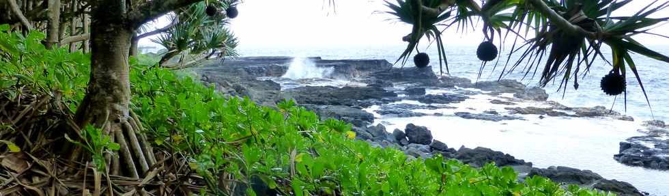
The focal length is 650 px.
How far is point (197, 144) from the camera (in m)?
3.999
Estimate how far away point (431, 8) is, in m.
3.851
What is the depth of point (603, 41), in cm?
375.9
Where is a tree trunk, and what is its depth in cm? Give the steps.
Location: (113, 93)
Edge pixels: (100, 10), (127, 175)
Span in pixels = sqrt((127 - 100)**2 + (175 - 10)**2) = 167 px
Actual span ~ 105.0 cm
Depth = focal length * actual span / span in pixels = 650 * 105.0 / 167 = 408.7 cm
